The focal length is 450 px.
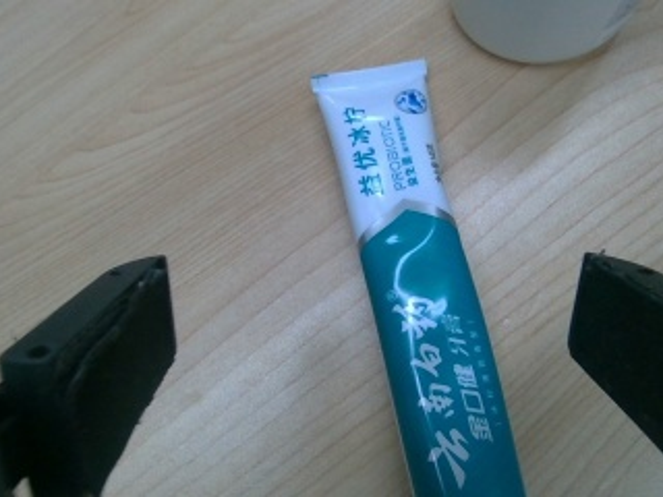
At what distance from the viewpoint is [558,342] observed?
0.151 m

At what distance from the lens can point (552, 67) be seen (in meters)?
0.178

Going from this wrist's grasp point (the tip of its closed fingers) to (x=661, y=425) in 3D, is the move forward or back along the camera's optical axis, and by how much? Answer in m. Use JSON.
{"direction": "back", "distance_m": 0.038}

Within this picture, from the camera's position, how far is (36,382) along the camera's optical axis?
0.056m

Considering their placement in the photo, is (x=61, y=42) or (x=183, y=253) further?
(x=61, y=42)

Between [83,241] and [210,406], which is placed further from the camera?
[83,241]

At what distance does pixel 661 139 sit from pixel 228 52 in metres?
0.178

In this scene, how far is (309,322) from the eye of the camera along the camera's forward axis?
0.166 meters

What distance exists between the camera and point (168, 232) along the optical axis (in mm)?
185

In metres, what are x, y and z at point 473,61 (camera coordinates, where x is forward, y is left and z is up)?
(0.184, -0.058, 0.077)

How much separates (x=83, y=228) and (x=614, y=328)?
195 mm

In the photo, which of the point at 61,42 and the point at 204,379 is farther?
the point at 61,42

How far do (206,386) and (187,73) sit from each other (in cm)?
13.8

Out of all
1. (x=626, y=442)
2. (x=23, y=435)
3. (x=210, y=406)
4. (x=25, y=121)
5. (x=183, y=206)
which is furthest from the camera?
(x=25, y=121)

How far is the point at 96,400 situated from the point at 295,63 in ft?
0.555

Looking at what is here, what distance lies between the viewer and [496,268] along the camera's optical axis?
6.33 inches

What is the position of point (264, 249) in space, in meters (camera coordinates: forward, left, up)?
(0.177, 0.027, 0.000)

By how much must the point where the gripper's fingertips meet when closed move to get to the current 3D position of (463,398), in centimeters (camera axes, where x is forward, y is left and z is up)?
(1.8, -3.1, -3.7)

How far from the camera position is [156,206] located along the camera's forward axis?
0.622ft

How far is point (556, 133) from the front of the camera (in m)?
0.171

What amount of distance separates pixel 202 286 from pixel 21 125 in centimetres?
12.8

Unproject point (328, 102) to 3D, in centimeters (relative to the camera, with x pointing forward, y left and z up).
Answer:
(17.4, 0.1, 5.7)

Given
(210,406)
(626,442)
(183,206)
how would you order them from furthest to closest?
(183,206), (210,406), (626,442)

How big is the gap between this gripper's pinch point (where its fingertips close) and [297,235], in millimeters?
67

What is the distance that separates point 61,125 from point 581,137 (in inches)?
8.85

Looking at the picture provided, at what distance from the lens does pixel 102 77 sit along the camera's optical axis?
0.212m

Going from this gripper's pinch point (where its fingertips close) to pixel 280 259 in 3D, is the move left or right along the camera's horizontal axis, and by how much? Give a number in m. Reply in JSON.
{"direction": "left", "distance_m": 0.027}
